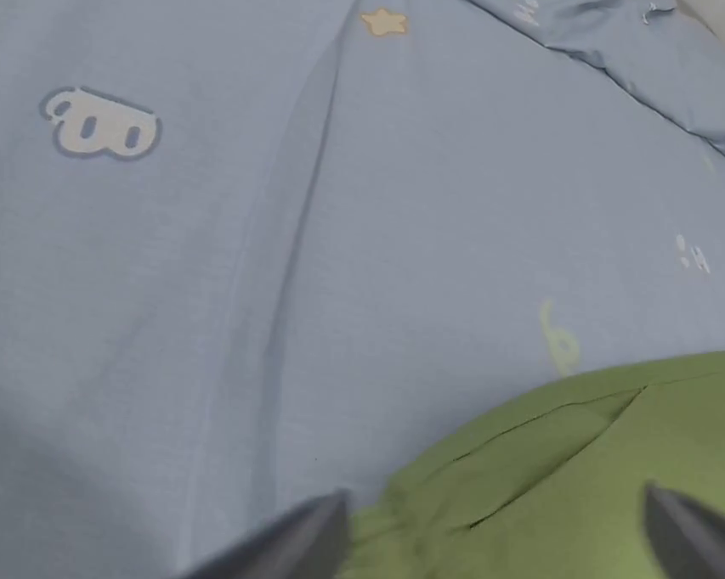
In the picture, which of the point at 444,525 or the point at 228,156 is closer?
the point at 444,525

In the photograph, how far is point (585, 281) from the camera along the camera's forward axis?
9.10 inches

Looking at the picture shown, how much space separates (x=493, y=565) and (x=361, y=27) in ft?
0.973

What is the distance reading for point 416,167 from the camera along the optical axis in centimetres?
22.2

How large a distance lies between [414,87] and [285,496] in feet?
0.740

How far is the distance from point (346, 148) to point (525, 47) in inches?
9.76

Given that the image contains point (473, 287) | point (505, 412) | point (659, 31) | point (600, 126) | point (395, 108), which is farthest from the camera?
point (659, 31)

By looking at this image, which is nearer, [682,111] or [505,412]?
[505,412]

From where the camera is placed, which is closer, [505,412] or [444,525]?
[444,525]

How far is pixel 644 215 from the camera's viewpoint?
29.2cm

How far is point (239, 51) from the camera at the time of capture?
0.214 m

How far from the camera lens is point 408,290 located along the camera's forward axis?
18.8 cm

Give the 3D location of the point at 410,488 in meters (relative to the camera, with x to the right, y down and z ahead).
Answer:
(0.014, 0.068, 0.145)

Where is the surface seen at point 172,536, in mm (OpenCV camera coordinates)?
(-59, 70, 120)

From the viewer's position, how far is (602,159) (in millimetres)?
303

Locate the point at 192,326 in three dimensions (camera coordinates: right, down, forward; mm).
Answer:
(-57, 12, 151)

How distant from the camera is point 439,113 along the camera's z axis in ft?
0.820

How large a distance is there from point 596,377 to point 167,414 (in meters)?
0.184

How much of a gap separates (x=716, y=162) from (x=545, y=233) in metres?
0.430

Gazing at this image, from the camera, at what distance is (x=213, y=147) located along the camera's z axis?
0.185 metres

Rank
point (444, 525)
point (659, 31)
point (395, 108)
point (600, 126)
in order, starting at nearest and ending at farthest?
point (444, 525)
point (395, 108)
point (600, 126)
point (659, 31)

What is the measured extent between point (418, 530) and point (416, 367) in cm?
6.1

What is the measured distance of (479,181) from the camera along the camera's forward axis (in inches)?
9.26
